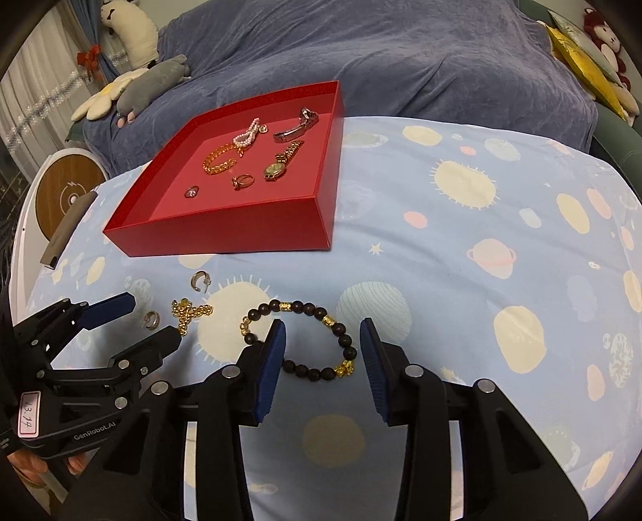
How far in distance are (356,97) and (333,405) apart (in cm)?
71.7

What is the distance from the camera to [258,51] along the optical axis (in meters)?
0.76

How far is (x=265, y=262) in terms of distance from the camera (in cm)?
18.2

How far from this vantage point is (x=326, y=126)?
0.912 feet

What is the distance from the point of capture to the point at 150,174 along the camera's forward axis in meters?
0.25

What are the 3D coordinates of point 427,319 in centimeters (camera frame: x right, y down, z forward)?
(6.4, 3.6, 13.7)

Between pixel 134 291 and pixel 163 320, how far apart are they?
64 mm

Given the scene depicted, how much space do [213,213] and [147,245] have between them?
0.357 feet

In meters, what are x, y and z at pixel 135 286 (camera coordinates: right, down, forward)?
(-0.189, 0.027, 0.197)

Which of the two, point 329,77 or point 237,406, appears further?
point 329,77

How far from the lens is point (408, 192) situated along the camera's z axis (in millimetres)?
196

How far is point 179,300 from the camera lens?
17.9cm

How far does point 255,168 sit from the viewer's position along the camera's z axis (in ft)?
0.84

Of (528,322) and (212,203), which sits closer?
(528,322)

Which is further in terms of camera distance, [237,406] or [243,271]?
[243,271]

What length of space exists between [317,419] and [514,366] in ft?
0.40

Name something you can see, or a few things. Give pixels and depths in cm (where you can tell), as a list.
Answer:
- bracelet (299, 341)
- tabletop (481, 240): 15.8 cm

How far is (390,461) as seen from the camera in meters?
0.10
